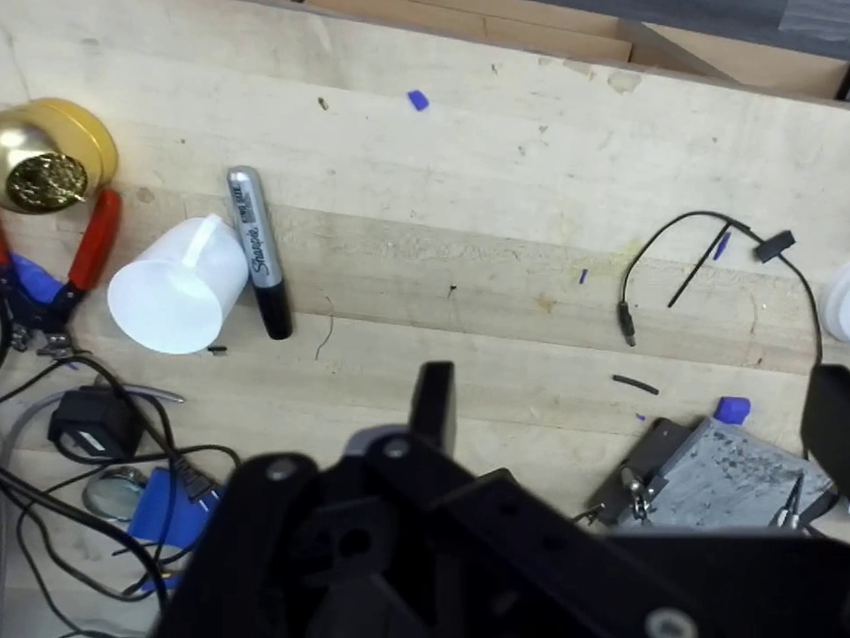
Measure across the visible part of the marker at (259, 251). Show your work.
Real size ≈ 13.9 cm
Endpoints: (239, 166), (281, 338)
Size in pixels = √((281 - 239)² + (338 - 166)²) = 177 px
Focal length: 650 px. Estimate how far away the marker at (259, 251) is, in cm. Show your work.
Distance from the camera = focal length × real size / size in pixels = 650 × 13.9 / 177 = 51.0 cm
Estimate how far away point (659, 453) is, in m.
0.611
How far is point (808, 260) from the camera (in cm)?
53.0
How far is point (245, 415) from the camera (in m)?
0.587
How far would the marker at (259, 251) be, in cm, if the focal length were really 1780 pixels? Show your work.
Distance from the camera = focal length × real size / size in pixels = 1780 × 13.9 / 177 = 139.8 cm
